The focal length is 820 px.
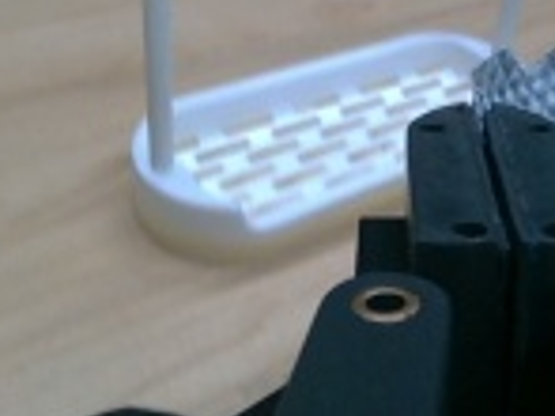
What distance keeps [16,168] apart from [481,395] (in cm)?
25.5

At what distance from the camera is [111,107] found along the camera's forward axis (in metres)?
0.339

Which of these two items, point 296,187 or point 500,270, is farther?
point 296,187

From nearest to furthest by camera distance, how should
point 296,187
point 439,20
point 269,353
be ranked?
1. point 269,353
2. point 296,187
3. point 439,20

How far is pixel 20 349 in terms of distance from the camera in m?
0.248

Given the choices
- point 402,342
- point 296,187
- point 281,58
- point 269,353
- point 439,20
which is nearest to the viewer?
point 402,342

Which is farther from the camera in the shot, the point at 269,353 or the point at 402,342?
the point at 269,353

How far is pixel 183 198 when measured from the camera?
0.262m

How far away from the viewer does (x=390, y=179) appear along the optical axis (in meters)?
0.289

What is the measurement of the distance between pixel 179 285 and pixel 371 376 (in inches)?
8.22

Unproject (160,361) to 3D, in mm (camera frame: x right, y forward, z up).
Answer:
(-32, 246, -43)

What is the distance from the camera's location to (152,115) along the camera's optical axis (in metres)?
0.262

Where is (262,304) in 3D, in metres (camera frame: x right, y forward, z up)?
(-0.004, 0.264, -0.030)

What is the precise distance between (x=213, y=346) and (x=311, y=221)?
0.056m

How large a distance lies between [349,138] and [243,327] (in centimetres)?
9.2

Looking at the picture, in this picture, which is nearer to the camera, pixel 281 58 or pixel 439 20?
pixel 281 58

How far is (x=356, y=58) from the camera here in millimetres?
338

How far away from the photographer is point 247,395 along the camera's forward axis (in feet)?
0.783

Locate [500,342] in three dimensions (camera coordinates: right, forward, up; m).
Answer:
(0.022, 0.080, -0.013)

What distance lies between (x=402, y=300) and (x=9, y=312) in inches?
8.12

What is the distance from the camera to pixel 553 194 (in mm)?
83

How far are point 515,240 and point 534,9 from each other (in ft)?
1.293

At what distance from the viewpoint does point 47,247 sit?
0.911 ft
